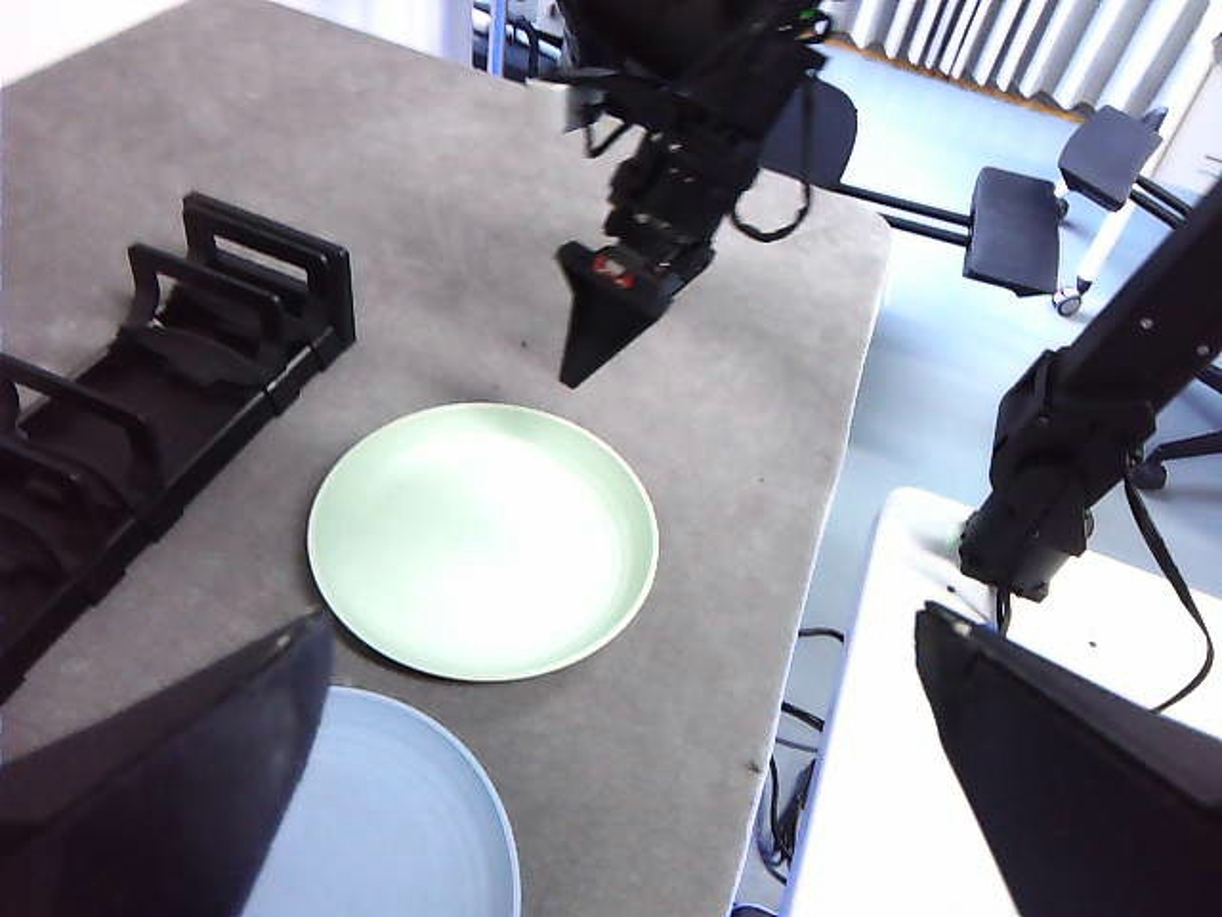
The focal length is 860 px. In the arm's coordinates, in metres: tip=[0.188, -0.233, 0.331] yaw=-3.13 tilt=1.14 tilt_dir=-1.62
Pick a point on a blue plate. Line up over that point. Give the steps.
Blue plate: pixel (382, 824)
Spot straight below the gripper: below the picture
Offset right in the picture ≈ -0.075 m
Offset up in the picture ≈ 0.090 m
Picture right, in the arm's axes = (cos(yaw), sin(yaw)) = (cos(-3.13), sin(-3.13)) = (-1.000, -0.012)
Picture up, in the arm's axes = (-sin(yaw), cos(yaw)) = (0.012, -1.000)
Move = offset right · picture right + offset up · picture up = -0.075 · (-1.000, -0.012) + 0.090 · (0.012, -1.000) = (0.076, -0.089) m
Target = tip + move = (0.188, -0.233) + (0.076, -0.089) = (0.264, -0.322) m
Distance to move = √(0.076² + (-0.089)²) = 0.117 m
Already lined up (within 0.02 m)? 0.117 ≥ 0.02, so no
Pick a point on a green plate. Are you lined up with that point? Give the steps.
Green plate: pixel (482, 539)
Spot straight below the gripper: below the picture
Offset right in the picture ≈ -0.048 m
Offset up in the picture ≈ 0.261 m
Picture right, in the arm's axes = (cos(yaw), sin(yaw)) = (cos(-3.13), sin(-3.13)) = (-1.000, -0.012)
Picture up, in the arm's axes = (-sin(yaw), cos(yaw)) = (0.012, -1.000)
Move = offset right · picture right + offset up · picture up = -0.048 · (-1.000, -0.012) + 0.261 · (0.012, -1.000) = (0.051, -0.260) m
Target = tip + move = (0.188, -0.233) + (0.051, -0.260) = (0.239, -0.493) m
Distance to move = √(0.051² + (-0.260)²) = 0.265 m
Lined up (within 0.02 m)? 0.265 ≥ 0.02, so no
